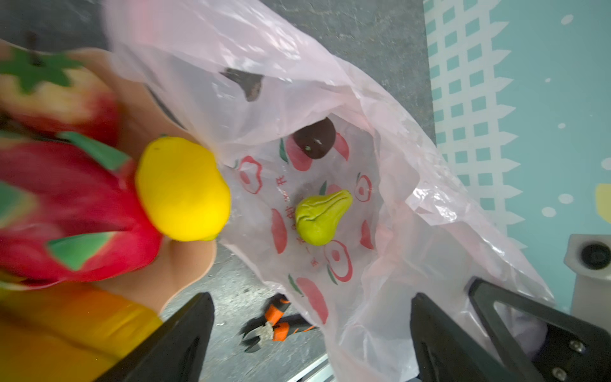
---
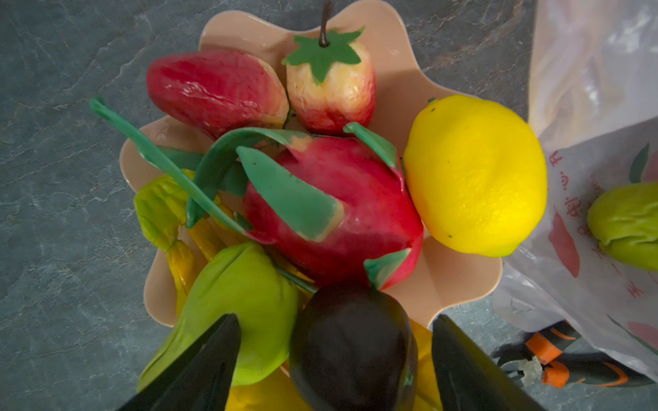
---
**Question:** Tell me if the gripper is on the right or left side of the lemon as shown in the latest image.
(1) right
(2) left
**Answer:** (2)

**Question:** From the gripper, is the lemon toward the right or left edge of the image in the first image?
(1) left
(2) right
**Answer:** (1)

